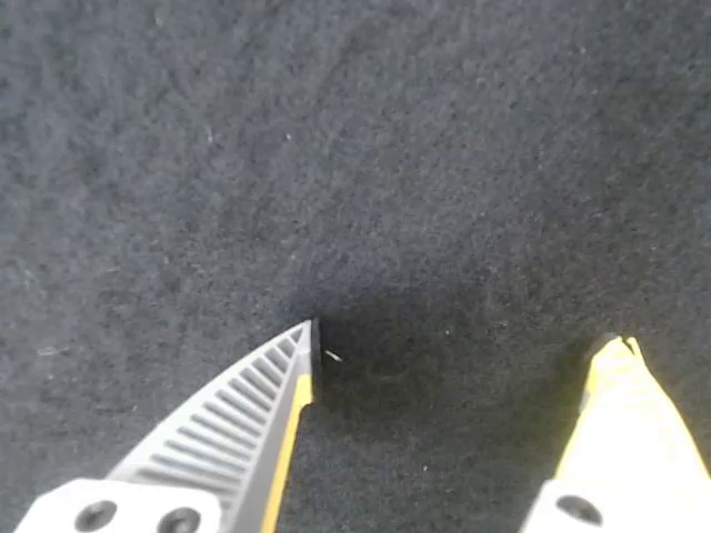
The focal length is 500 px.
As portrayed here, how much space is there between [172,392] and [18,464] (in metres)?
0.044

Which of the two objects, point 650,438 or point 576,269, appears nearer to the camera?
point 650,438

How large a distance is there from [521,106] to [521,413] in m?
0.074

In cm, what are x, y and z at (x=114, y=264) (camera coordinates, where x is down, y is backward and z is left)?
(0.1, -10.7, 4.8)

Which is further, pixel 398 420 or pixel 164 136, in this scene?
pixel 398 420

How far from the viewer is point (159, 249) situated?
0.106 metres

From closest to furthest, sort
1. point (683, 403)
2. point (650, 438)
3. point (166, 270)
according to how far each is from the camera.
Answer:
1. point (650, 438)
2. point (166, 270)
3. point (683, 403)

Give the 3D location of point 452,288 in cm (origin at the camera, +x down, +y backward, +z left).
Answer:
(0.6, -11.3, -2.4)

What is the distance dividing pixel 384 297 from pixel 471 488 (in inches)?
2.39

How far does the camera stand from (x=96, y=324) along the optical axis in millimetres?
111

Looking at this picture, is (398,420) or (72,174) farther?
(398,420)

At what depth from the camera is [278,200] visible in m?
0.104

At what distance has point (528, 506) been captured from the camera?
137 mm

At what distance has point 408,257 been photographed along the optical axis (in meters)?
0.110

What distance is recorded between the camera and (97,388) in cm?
11.7

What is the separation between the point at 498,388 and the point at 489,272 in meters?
0.031

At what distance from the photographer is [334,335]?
11.6cm

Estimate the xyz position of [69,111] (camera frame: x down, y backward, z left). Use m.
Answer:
(-0.028, -0.096, 0.052)

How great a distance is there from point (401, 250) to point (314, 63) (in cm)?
4.2

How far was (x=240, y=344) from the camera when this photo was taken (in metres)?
0.115

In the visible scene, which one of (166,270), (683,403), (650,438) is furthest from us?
(683,403)

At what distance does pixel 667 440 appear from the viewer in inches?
3.41

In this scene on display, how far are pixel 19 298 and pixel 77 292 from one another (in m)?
0.012
